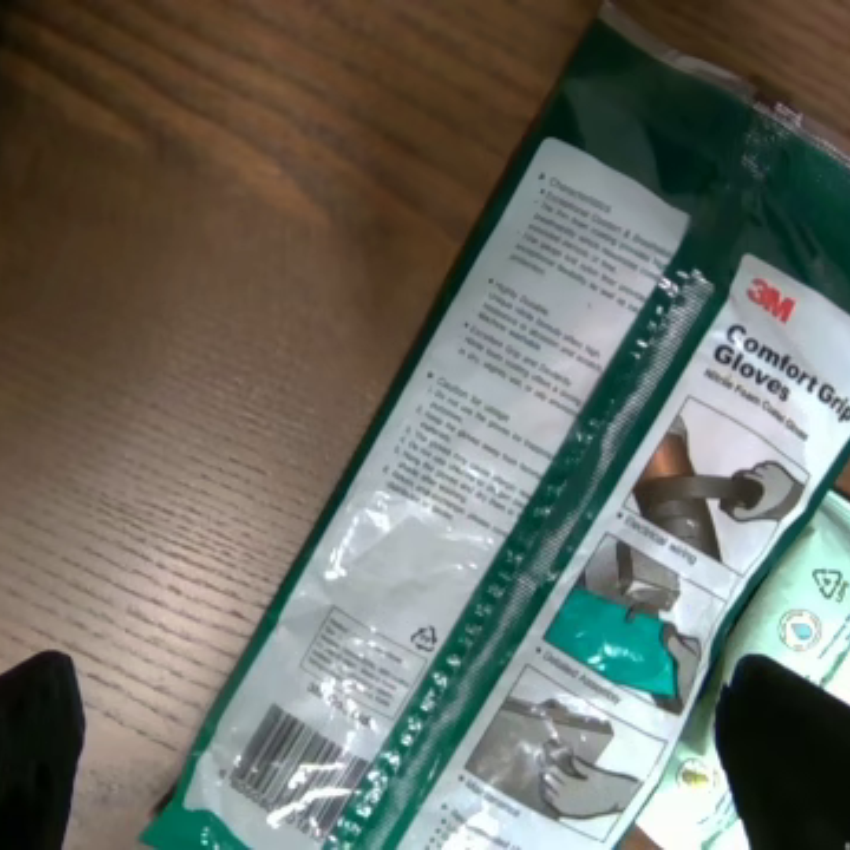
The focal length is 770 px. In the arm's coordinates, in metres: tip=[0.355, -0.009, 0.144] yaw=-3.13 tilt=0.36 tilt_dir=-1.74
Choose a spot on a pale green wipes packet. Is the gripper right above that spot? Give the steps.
Pale green wipes packet: pixel (839, 626)
Where the gripper would land: (361, 489)
Error right in the image ≈ 0.147 m
Error up in the image ≈ -0.041 m
Image right, in the arm's axes = (cos(yaw), sin(yaw)) = (cos(-3.13), sin(-3.13)) = (-1.000, -0.012)
Image up, in the arm's axes = (-sin(yaw), cos(yaw)) = (0.012, -1.000)
Move = error right × image right + error up × image up = 0.147 × (-1.000, -0.012) + (-0.041) × (0.012, -1.000) = (-0.147, 0.039) m
New position = tip + move = (0.355, -0.009) + (-0.147, 0.039) = (0.208, 0.030) m
Distance to move = √((-0.147)² + 0.039²) = 0.152 m
Lined up (within 0.02 m)? 0.152 ≥ 0.02, so no
